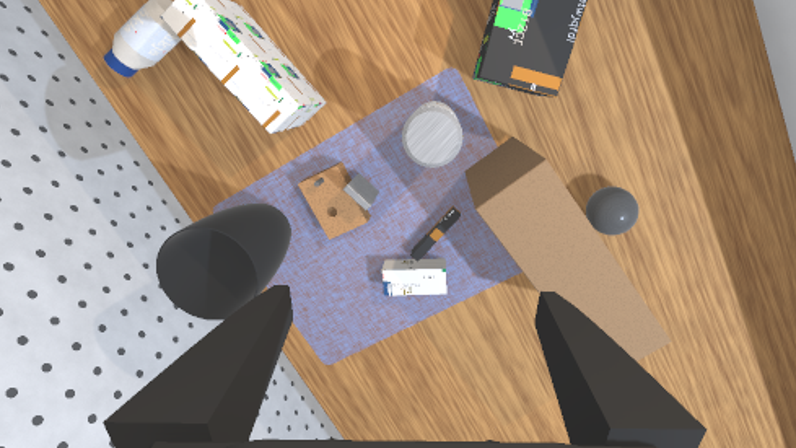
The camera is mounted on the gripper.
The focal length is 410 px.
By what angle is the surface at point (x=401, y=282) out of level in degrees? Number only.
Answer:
0
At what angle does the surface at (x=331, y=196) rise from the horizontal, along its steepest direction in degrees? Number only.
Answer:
0
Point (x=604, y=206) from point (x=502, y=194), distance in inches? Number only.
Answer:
7
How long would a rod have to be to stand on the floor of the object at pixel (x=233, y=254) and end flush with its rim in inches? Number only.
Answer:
5
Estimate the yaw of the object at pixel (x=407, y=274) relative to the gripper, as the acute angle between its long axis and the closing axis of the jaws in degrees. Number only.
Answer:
4
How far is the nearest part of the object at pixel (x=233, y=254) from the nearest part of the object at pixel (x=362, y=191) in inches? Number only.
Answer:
4
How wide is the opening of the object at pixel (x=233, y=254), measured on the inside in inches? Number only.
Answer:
4
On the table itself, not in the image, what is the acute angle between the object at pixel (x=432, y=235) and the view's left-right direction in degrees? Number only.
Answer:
50
